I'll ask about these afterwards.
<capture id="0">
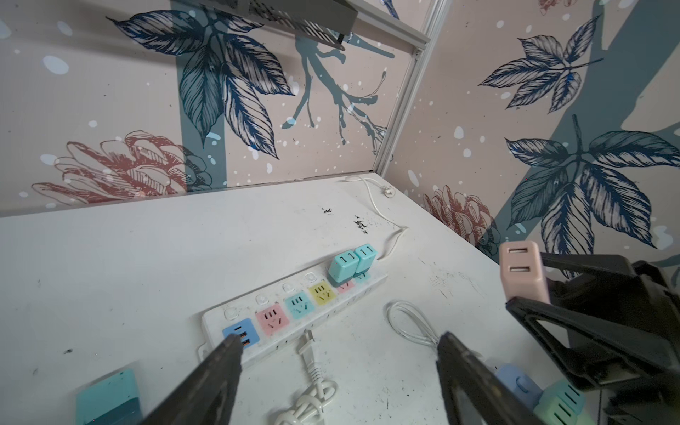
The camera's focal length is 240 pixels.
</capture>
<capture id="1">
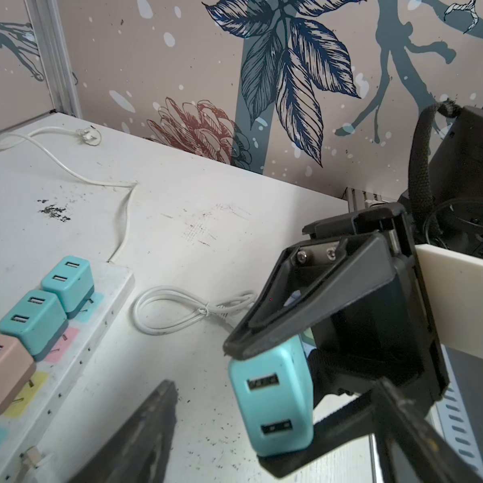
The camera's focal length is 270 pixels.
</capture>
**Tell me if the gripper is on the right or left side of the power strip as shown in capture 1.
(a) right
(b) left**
(a) right

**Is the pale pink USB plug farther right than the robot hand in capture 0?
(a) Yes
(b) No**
(a) Yes

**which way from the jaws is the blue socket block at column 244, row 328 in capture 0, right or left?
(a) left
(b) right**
(a) left

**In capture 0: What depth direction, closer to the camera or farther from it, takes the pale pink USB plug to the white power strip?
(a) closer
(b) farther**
(b) farther

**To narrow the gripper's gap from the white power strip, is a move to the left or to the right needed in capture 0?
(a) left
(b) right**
(a) left

